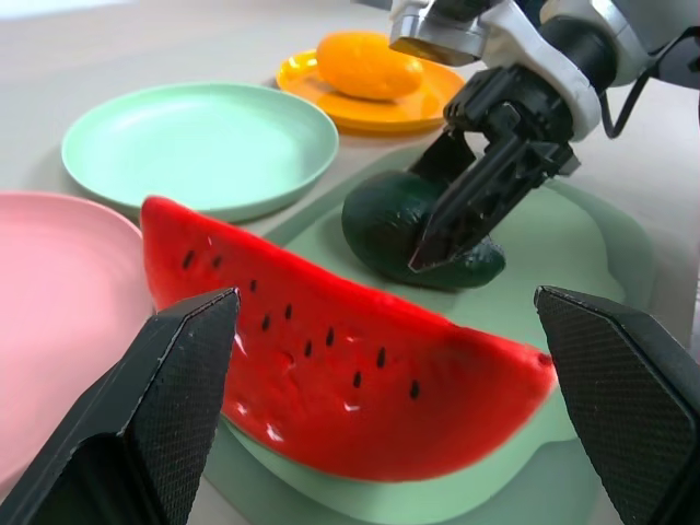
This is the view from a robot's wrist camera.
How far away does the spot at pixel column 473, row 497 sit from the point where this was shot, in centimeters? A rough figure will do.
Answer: Approx. 16 cm.
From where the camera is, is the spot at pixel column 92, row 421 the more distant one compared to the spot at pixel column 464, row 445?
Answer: No.
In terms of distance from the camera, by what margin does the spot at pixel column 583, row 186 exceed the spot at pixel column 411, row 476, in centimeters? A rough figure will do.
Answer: Approx. 20 cm.
